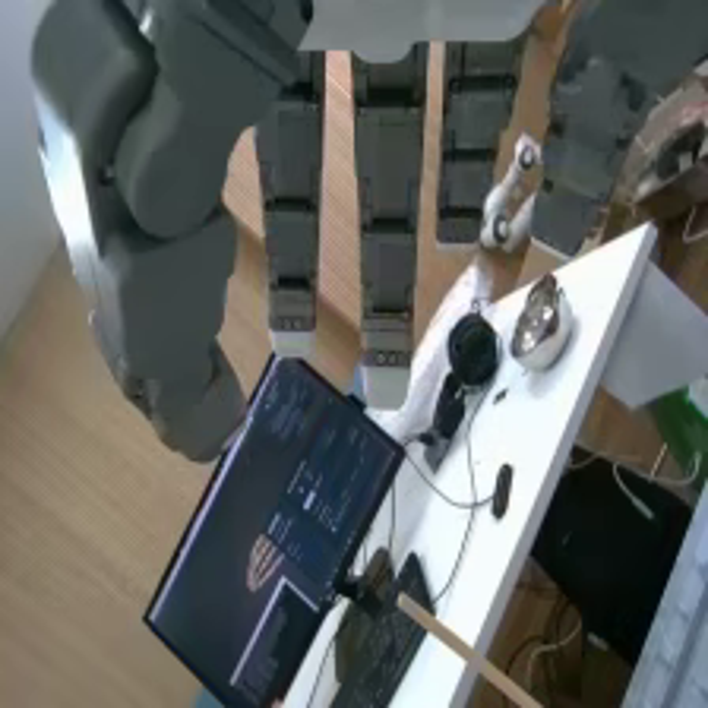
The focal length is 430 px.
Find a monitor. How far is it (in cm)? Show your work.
Pixel: (276, 529)
Endpoints: (201, 503), (345, 575)
Span in the image = sqrt((345 - 201)^2 + (575 - 503)^2) = 161 px
Actual span ≈ 32.6 cm
Depth = focal length * actual span / span in the image = 430 * 32.6 / 161 = 87.1 cm
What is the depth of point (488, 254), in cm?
262.7
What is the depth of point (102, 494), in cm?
242.0
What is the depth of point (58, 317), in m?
2.404
